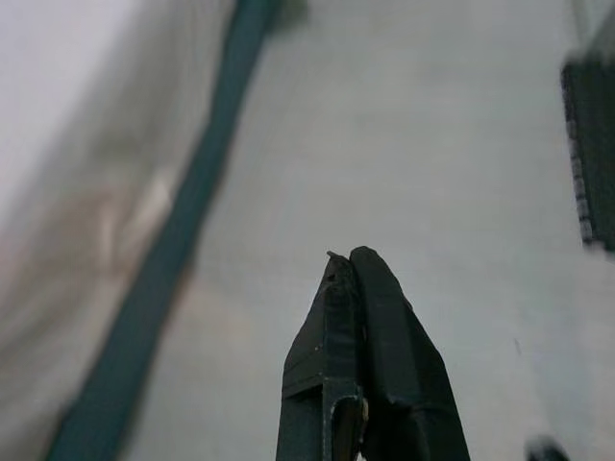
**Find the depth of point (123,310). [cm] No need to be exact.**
67

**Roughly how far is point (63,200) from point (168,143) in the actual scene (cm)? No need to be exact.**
23

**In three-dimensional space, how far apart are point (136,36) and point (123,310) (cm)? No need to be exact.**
46

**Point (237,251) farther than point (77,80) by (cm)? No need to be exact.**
30

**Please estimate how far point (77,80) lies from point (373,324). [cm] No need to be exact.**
67

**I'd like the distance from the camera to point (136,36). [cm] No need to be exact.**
65

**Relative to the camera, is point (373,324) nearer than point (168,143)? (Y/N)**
Y

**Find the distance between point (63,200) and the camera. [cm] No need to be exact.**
54

